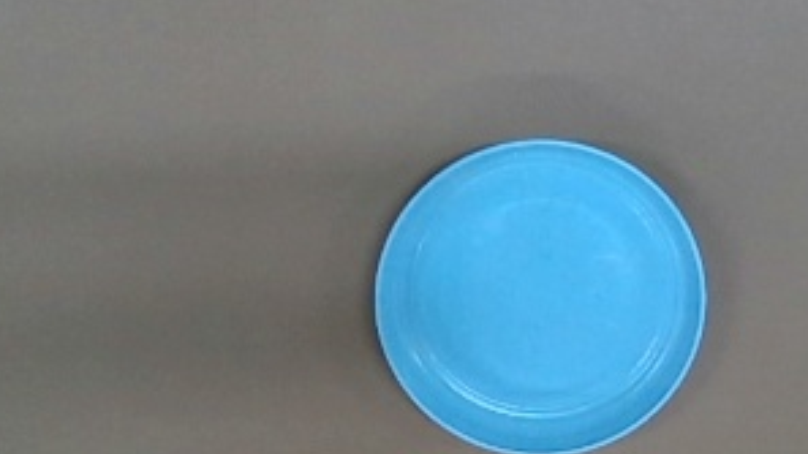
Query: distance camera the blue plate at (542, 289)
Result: The blue plate at (542, 289) sits about 65.0 cm away.
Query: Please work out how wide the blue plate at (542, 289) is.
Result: 19.8 cm, roughly.
